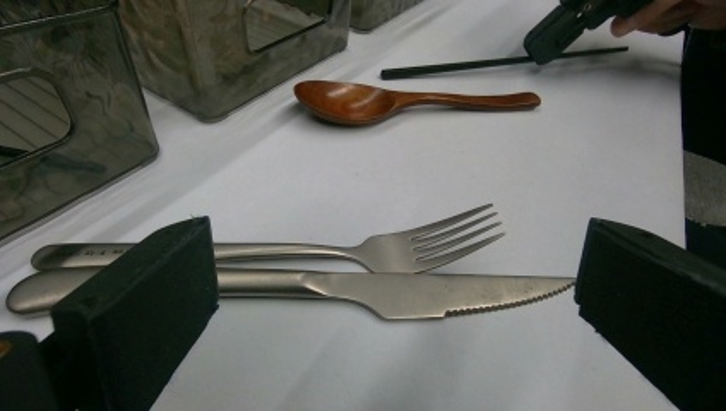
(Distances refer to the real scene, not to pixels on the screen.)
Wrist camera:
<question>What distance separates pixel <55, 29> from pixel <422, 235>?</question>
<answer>16.9 cm</answer>
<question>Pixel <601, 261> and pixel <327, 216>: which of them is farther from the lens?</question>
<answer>Pixel <327, 216></answer>
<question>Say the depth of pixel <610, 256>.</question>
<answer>7.3 cm</answer>
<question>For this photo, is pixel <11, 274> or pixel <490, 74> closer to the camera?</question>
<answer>Pixel <11, 274></answer>
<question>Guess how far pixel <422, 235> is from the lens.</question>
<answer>18.4 cm</answer>
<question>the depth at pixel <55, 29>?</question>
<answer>13.5 cm</answer>
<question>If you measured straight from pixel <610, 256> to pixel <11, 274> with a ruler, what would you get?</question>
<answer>20.2 cm</answer>
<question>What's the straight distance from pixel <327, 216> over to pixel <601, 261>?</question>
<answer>12.9 cm</answer>
